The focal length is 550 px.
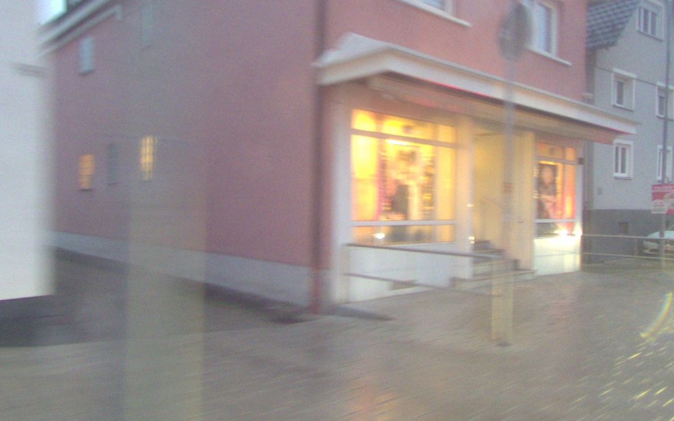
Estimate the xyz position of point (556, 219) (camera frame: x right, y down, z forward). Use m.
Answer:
(4.95, 0.20, 13.24)

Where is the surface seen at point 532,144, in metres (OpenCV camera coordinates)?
(4.03, -1.32, 12.08)

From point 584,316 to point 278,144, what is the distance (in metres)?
5.12

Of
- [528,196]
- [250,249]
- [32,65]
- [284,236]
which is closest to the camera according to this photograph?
[32,65]

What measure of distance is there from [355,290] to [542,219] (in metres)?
6.02

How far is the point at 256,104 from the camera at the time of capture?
9.55 m

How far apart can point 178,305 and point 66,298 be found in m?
1.82

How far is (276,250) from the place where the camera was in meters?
9.19

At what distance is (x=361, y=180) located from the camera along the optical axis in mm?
9333

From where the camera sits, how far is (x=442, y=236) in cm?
1042

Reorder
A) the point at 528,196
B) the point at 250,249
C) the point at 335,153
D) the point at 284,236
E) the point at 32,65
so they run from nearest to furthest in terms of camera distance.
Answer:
the point at 32,65 → the point at 335,153 → the point at 284,236 → the point at 250,249 → the point at 528,196

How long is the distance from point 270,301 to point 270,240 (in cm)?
99

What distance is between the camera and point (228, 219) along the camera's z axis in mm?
10161

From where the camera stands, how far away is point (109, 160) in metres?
14.2

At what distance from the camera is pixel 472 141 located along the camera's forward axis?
500 inches

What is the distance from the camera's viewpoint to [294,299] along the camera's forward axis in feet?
29.1

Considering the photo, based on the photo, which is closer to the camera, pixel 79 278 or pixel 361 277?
pixel 361 277

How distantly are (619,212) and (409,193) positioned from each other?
13.4 metres

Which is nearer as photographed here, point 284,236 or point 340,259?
point 340,259

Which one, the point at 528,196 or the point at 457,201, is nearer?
the point at 457,201

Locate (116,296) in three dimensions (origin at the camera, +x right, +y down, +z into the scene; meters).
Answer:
(-3.63, 1.36, 8.78)

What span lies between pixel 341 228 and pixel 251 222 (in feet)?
6.99

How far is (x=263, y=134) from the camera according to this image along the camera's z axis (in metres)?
9.45
